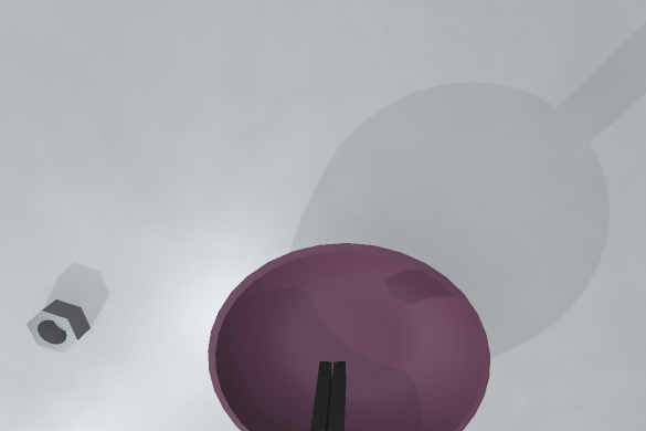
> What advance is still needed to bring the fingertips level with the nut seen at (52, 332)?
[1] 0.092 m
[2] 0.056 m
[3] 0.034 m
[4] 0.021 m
4
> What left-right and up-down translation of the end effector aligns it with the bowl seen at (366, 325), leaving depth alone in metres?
right 0.014 m, up 0.013 m
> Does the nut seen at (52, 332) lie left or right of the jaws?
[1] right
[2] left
2
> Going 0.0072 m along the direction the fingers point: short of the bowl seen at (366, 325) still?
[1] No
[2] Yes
2
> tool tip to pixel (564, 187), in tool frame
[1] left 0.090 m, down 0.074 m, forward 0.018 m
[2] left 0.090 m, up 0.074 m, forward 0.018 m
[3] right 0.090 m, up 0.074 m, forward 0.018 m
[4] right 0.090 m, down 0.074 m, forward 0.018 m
3
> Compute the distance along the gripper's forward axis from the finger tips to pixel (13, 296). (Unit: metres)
0.025 m
